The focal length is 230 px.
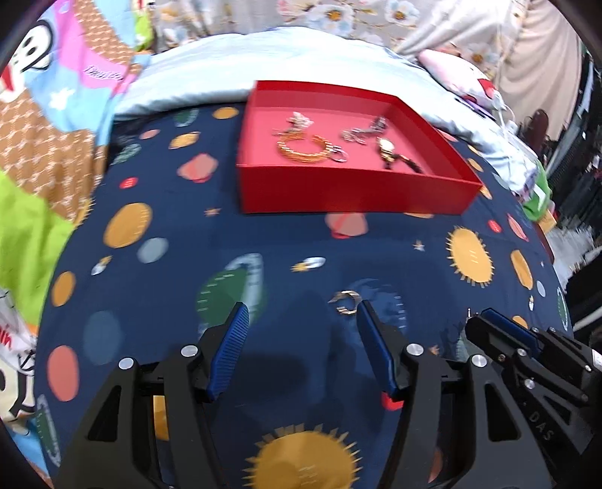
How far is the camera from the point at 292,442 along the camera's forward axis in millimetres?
98

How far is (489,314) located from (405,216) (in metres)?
0.121

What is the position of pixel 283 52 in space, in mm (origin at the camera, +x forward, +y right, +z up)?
(505, -53, 565)

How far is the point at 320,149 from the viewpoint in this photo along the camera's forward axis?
0.839 feet

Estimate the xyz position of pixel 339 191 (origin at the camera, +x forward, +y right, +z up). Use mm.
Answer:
(176, 30, 42)

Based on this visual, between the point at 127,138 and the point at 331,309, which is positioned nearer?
the point at 331,309

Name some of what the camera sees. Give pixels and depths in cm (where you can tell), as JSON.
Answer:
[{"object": "gold bangle", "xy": [303, 149]}, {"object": "small hoop earring", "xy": [346, 301]}, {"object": "planet-print bedspread", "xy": [157, 226], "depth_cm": 17.3}, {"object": "watch", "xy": [387, 151], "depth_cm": 26.1}, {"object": "red tray", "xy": [354, 196], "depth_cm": 18.3}]

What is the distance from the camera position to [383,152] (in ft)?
0.860

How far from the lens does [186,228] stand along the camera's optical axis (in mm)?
174

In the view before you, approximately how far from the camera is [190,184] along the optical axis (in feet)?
0.672

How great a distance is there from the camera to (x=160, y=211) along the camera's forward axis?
0.596 ft

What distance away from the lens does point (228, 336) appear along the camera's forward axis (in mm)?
86

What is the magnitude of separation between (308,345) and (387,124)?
0.356m

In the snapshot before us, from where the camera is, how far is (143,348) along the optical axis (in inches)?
4.58

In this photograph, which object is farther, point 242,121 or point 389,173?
point 242,121

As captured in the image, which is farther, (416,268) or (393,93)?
(393,93)

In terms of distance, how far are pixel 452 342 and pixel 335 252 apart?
0.121m

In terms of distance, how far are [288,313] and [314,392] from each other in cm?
5.4
